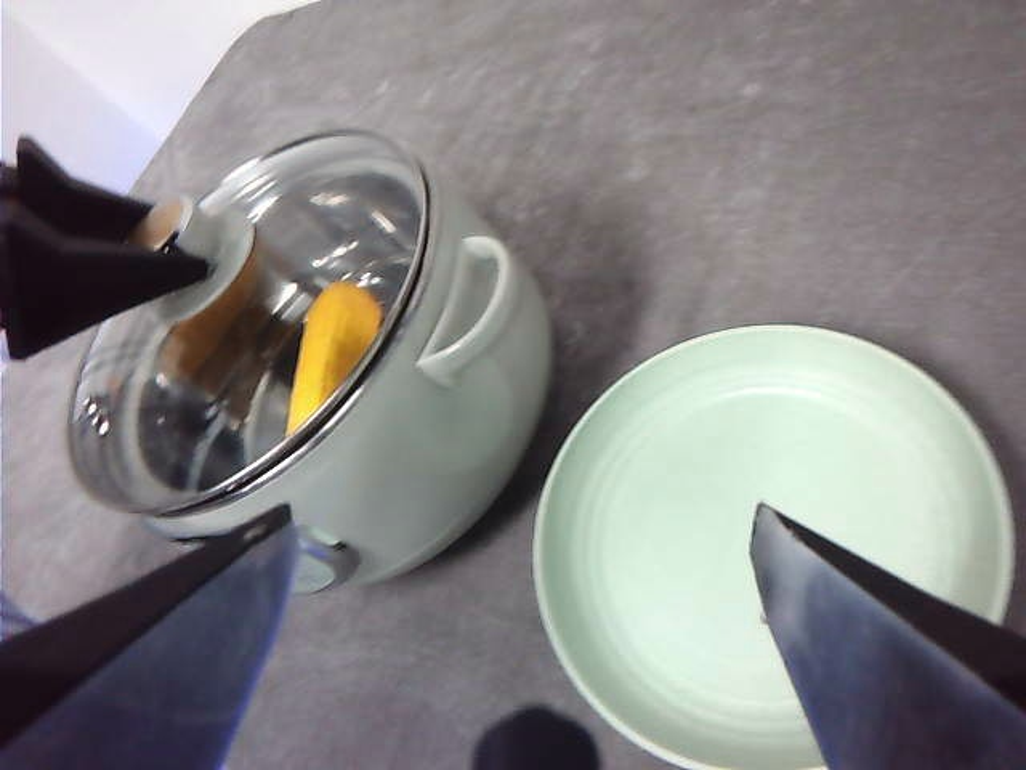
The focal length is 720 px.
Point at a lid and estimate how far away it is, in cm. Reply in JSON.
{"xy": [183, 393], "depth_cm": 43.7}
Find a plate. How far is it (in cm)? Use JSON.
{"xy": [807, 421], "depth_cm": 34.2}
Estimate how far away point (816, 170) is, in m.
0.42
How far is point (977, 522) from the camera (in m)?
0.28
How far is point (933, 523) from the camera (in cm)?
29.5
